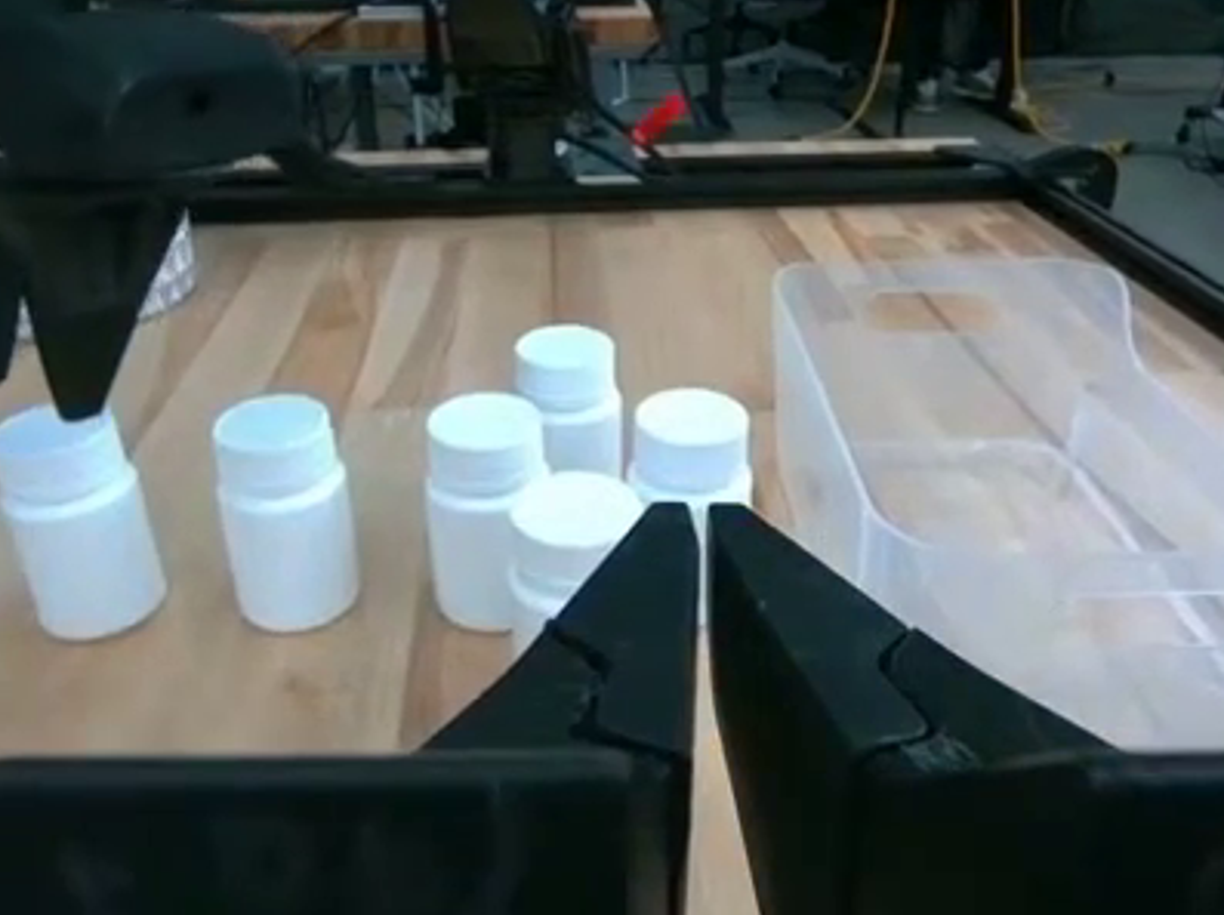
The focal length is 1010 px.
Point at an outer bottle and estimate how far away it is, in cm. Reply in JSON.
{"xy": [282, 479], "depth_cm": 30.5}
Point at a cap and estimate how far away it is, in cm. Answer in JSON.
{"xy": [488, 451], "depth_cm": 30.2}
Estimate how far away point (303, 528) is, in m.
0.314
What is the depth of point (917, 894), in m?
0.051
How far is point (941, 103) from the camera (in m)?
4.642
